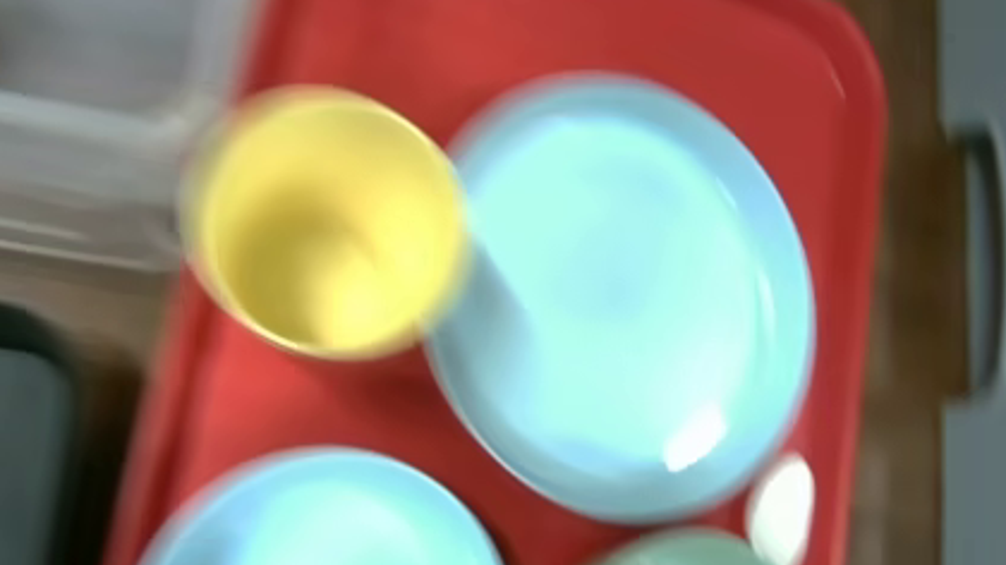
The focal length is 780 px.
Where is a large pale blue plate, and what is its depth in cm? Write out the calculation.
Position in the image: (621, 341)
Endpoints: (598, 519), (654, 87)
Apparent span = √((654 - 598)² + (519 - 87)²) = 436 px
Physical span ≈ 18.9 cm
Distance = focal length · physical span / apparent span = 780 · 18.9 / 436 = 33.8 cm
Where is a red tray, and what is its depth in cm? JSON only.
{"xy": [425, 13], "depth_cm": 32.8}
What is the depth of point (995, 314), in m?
0.394
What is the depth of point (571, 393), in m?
0.329
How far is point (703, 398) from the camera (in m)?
0.351
